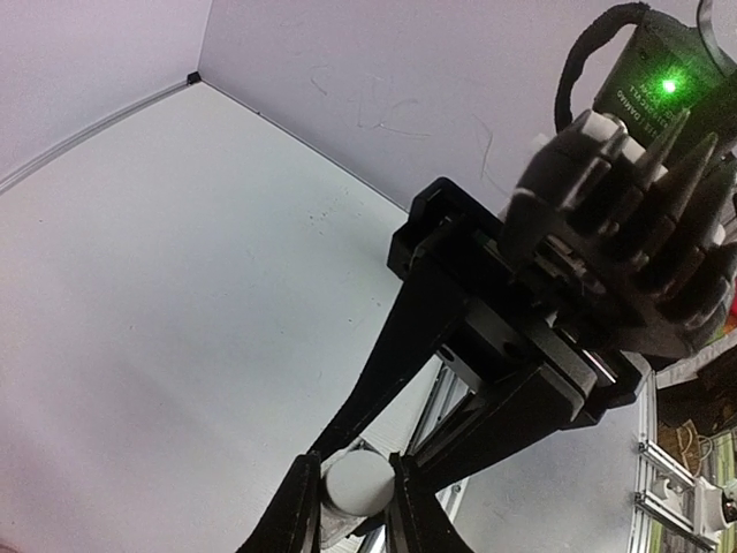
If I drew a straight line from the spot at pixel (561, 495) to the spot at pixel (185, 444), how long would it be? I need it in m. 0.556 m
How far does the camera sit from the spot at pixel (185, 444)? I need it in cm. 37.3 cm
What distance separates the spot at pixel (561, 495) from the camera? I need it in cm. 49.9 cm
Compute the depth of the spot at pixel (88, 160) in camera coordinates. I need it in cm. 52.2 cm
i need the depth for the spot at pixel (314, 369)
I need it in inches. 19.3 in
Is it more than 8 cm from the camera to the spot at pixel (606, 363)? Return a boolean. true
